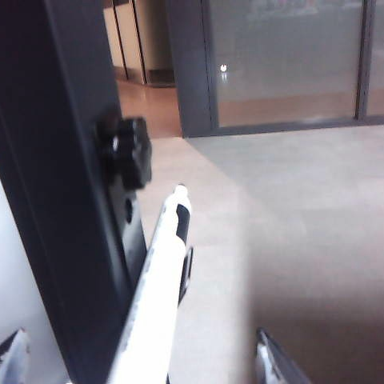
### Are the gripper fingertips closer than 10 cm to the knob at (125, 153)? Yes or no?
yes

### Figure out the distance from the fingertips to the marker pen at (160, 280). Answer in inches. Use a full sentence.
The distance separating the marker pen at (160, 280) from the fingertips is 1.2 in.

